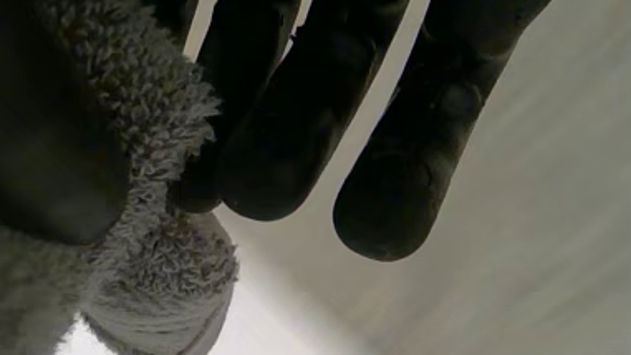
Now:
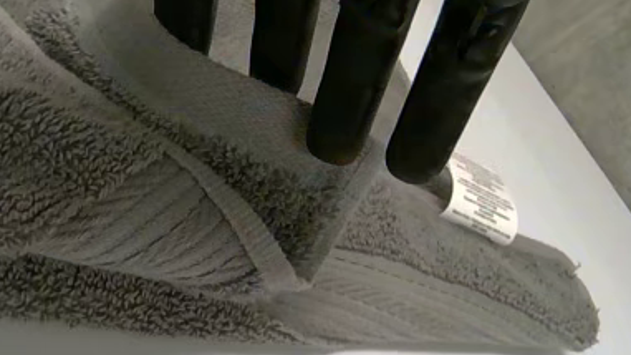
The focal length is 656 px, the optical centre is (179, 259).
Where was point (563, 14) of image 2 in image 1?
[342, 297]
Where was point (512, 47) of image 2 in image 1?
[305, 338]
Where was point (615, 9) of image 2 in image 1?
[387, 288]
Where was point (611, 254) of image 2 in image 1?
out of view
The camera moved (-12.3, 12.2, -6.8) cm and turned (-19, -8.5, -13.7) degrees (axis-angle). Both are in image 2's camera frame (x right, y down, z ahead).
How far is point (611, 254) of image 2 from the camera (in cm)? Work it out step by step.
Match in image 1: out of view, so can't triangulate
Estimated depth ~ 50.0 cm
